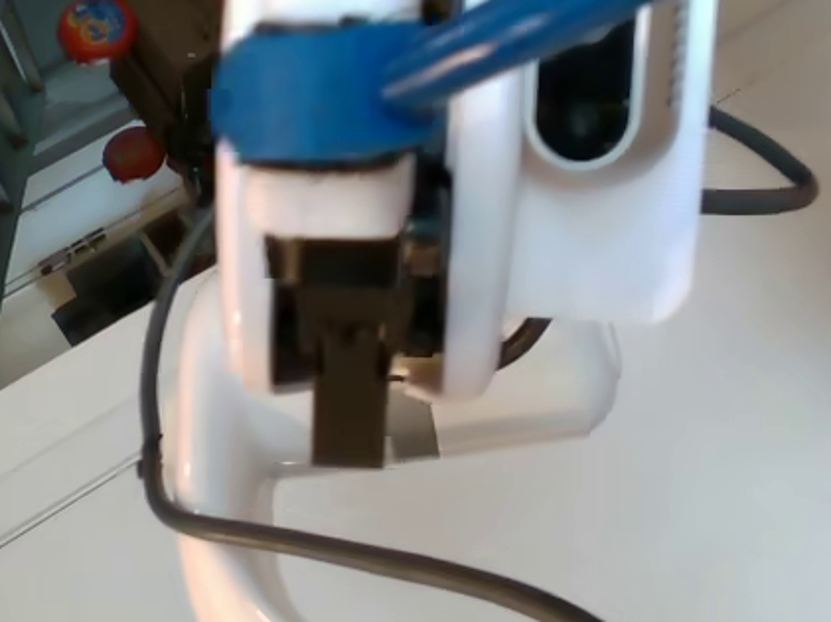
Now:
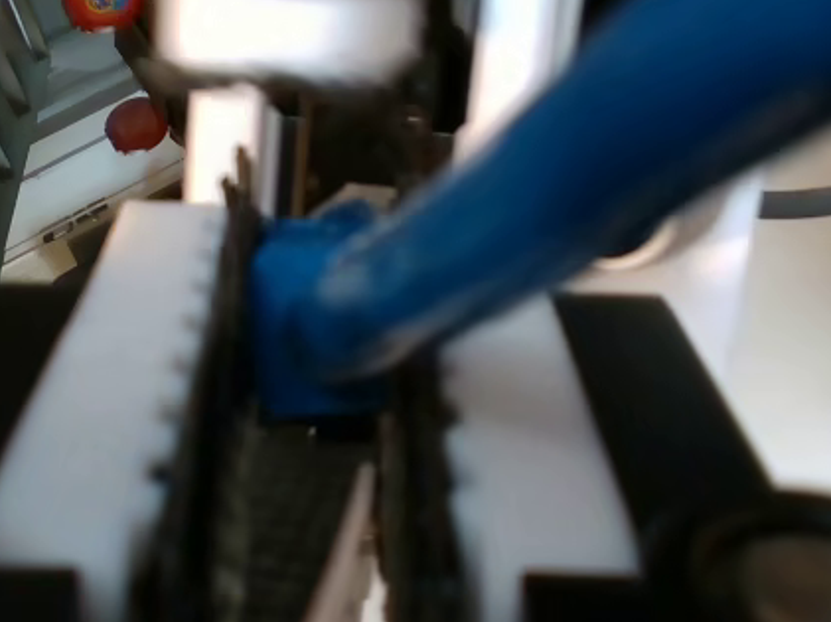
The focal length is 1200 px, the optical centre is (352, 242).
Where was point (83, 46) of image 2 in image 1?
[78, 78]
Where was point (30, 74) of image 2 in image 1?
[26, 107]
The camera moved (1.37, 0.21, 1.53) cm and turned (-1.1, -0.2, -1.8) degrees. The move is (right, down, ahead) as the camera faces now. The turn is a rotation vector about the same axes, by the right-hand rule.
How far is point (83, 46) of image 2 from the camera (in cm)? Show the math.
Same point in image 1: (78, 78)
Lens distortion: small
Corrected for the turn = (78, 78) rotated by (1.1, 0.2, 1.8) degrees = (87, 46)
Parallax in x = 87 - 83 = 4 px, too small to triangulate
Depth by eye: about 450.0 cm
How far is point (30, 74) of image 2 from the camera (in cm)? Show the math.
Same point in image 1: (26, 107)
Lens distortion: small
Corrected for the turn = (26, 107) rotated by (1.1, 0.2, 1.8) degrees = (34, 74)
Parallax in x = 34 - 30 = 4 px, too small to triangulate
Depth by eye: about 445.3 cm
